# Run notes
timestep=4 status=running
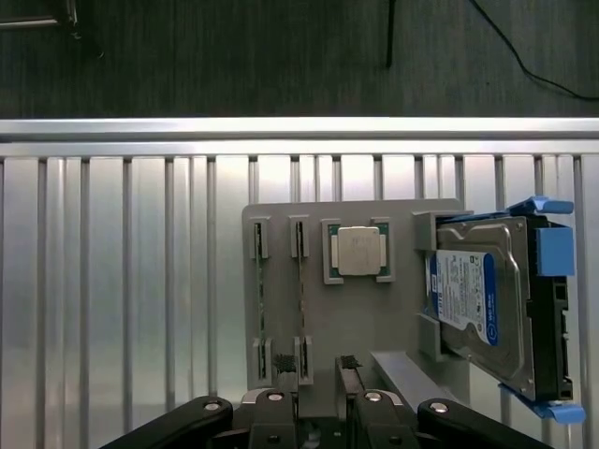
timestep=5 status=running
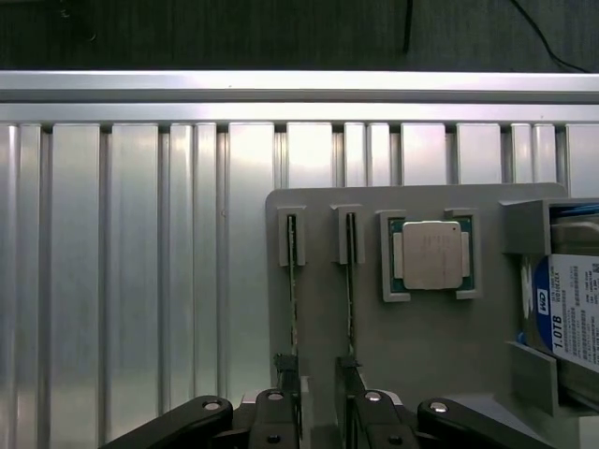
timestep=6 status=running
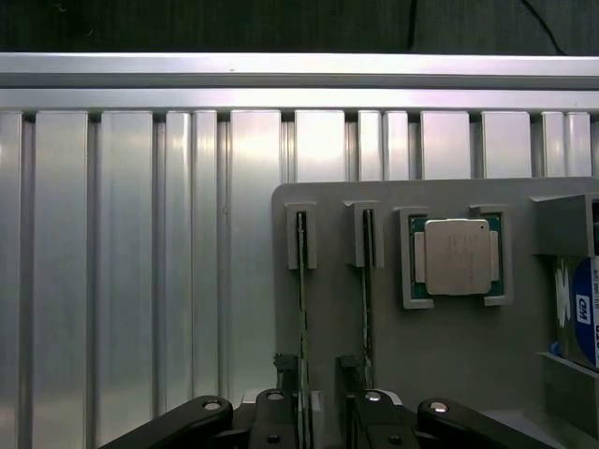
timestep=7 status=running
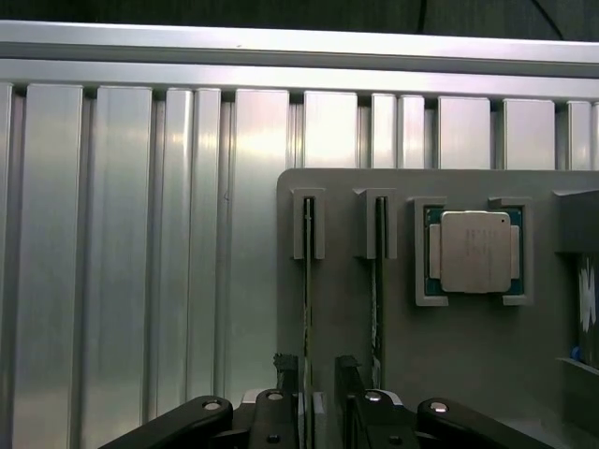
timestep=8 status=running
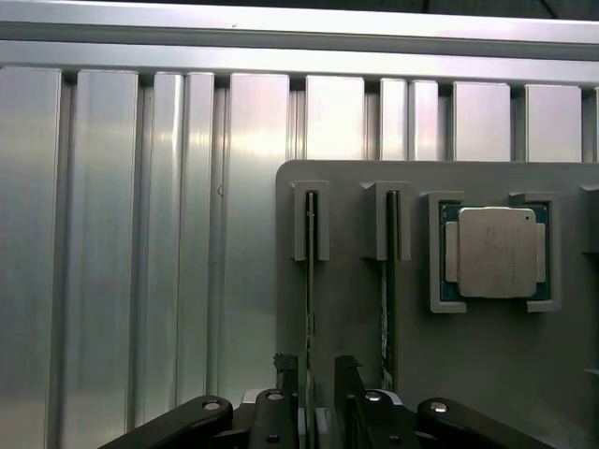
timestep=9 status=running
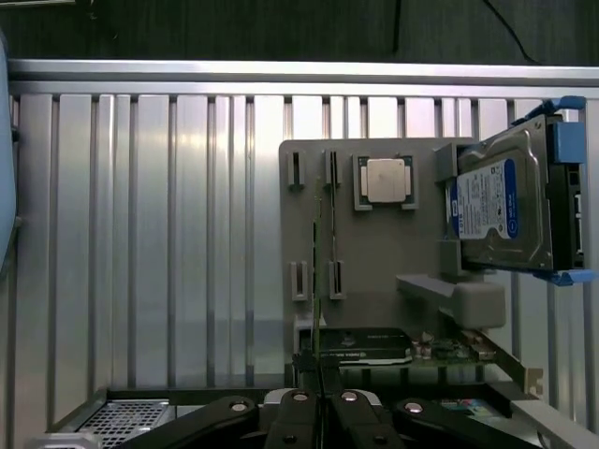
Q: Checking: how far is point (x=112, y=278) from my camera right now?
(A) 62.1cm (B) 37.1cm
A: (B)
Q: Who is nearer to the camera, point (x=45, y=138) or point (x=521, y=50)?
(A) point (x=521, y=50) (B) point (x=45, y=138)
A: (B)
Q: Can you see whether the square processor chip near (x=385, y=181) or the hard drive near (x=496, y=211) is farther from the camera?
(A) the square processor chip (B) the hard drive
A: (A)
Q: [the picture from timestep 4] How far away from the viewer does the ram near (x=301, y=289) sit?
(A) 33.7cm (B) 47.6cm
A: (A)
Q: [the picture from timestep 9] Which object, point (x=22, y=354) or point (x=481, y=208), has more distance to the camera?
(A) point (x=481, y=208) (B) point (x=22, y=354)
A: (B)
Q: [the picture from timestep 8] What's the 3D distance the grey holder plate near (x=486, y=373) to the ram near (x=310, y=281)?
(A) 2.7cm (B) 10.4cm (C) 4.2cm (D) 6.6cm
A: (B)
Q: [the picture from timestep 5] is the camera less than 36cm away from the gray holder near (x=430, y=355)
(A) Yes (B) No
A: (A)
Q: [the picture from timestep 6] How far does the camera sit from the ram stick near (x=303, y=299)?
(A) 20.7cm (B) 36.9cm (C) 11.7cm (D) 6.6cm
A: (A)
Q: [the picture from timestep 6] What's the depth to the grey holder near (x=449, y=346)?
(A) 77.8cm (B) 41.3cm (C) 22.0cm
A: (C)
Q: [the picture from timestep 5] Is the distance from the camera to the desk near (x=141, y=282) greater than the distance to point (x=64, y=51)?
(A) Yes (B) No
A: (B)
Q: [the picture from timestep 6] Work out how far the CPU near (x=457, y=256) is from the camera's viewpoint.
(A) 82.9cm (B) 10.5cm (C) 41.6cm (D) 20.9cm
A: (D)
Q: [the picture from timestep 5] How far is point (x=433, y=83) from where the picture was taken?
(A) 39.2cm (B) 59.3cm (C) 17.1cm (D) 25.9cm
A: (D)
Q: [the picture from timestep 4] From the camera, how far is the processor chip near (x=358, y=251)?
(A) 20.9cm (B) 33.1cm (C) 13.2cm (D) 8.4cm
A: (B)
